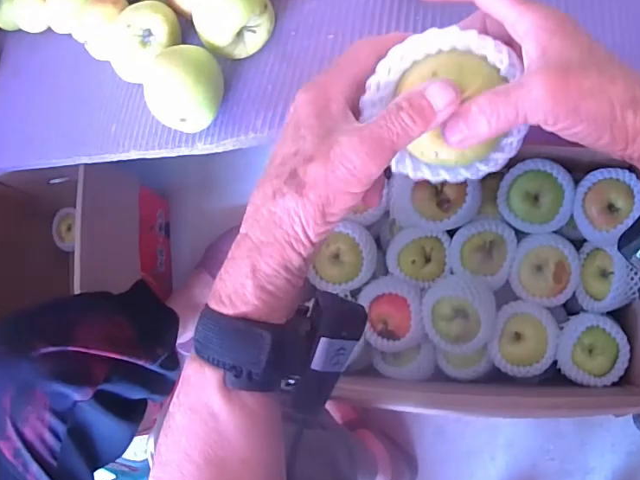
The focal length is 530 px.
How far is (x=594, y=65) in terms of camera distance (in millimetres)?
207

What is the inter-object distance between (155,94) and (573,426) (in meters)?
0.655

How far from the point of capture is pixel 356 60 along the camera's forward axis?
10.54 inches

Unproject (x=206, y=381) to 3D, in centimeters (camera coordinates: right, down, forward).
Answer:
(-5.9, 6.9, 25.5)

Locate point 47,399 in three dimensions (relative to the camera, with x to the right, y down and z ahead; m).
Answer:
(-0.272, 0.146, 0.449)

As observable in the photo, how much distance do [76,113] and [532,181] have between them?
481 mm

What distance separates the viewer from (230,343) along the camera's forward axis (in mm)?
251

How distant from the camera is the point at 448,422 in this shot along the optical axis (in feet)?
2.297

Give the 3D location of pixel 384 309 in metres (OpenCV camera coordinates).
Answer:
(0.071, 0.077, 0.589)

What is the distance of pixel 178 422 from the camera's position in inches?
10.22

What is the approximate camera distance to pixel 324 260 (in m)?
0.614

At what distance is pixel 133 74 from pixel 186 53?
52mm

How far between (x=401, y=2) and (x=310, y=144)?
198mm

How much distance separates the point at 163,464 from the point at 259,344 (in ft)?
0.298

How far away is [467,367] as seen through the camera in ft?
1.966

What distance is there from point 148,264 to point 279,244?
61.5 cm

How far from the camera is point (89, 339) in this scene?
1.656ft

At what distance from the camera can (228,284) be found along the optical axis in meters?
0.255
